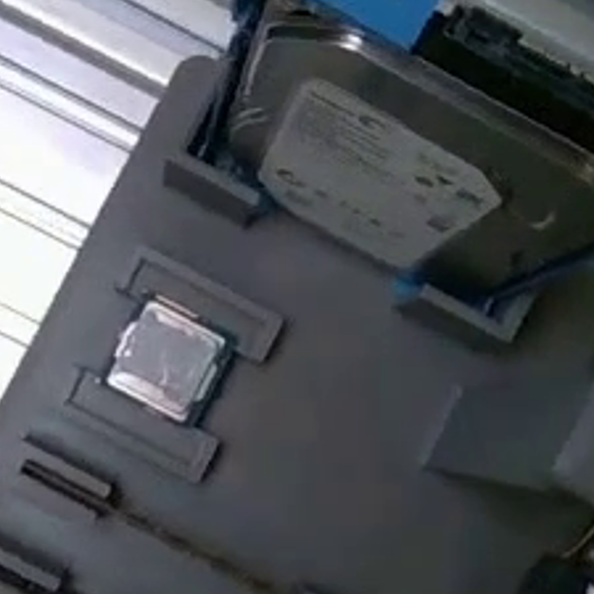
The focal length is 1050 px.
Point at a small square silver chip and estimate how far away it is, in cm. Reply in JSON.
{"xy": [167, 360], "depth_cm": 35.5}
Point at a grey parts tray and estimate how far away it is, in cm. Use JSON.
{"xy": [267, 545], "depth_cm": 36.8}
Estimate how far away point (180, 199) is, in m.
0.36
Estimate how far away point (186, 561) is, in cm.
36.8
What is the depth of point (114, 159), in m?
0.37
